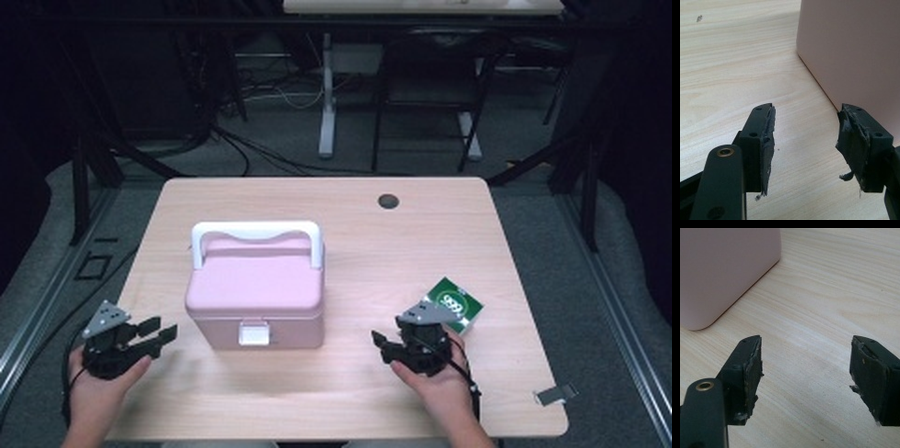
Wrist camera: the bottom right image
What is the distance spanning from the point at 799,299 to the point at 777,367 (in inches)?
3.04

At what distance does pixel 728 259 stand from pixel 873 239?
7.38 inches

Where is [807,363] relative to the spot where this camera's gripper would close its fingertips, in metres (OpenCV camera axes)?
(0.006, 0.014, 0.051)

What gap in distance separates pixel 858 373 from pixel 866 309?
11.5 cm

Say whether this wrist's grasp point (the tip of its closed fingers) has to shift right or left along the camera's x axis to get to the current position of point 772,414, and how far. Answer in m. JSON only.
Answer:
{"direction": "left", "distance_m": 0.021}

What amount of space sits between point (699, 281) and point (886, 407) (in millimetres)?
158

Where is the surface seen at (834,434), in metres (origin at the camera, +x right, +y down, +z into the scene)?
(0.030, 0.065, 0.133)

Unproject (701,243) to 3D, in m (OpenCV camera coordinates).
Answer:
(-0.067, -0.071, 0.149)

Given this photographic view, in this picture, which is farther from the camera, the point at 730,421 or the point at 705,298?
the point at 705,298

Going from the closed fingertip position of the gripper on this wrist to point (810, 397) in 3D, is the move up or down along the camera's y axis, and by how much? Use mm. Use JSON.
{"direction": "down", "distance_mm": 37}

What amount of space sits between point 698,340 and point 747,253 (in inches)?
3.73

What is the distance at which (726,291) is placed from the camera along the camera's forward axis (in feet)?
0.623

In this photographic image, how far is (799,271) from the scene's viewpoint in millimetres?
228

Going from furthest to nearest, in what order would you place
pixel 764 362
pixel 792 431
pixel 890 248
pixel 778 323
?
pixel 890 248
pixel 778 323
pixel 764 362
pixel 792 431

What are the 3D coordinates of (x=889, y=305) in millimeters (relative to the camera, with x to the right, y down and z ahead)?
(95, -31, 191)

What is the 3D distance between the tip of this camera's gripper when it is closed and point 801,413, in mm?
56

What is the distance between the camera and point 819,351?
16.8cm

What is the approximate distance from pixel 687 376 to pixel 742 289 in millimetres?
99

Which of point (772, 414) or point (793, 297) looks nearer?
point (772, 414)

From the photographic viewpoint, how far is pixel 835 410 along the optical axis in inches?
5.55

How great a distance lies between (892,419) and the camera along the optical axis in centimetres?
7.5

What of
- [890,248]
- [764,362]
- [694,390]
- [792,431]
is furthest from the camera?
[890,248]

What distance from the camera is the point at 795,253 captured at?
24.7 cm

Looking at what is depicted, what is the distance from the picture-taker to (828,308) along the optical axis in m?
0.194

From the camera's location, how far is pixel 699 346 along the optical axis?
7.07 inches

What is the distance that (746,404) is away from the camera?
7.4cm

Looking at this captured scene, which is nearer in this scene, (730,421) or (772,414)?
(730,421)
